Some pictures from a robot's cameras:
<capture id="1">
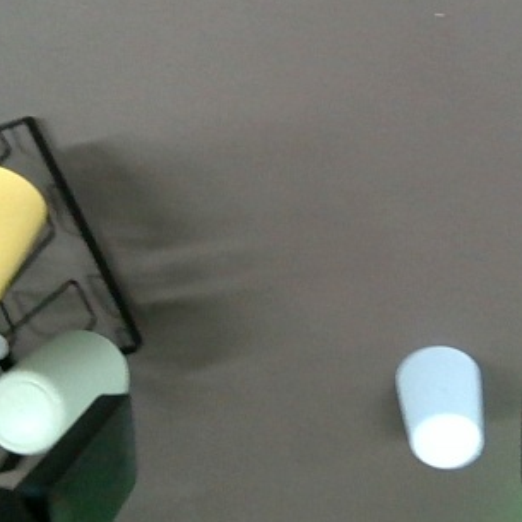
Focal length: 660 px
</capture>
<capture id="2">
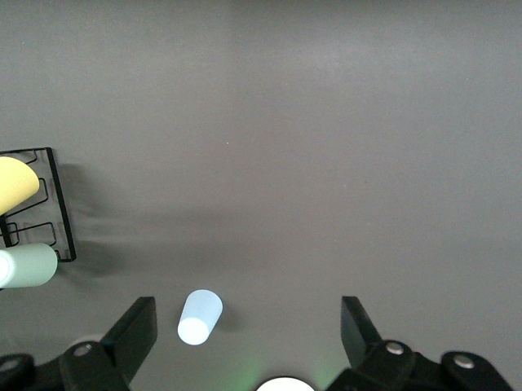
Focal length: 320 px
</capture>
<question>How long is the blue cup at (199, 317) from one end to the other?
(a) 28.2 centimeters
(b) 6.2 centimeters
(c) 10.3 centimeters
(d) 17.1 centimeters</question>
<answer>(c) 10.3 centimeters</answer>
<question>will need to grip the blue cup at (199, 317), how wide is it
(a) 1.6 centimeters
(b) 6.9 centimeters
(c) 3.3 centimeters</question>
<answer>(b) 6.9 centimeters</answer>
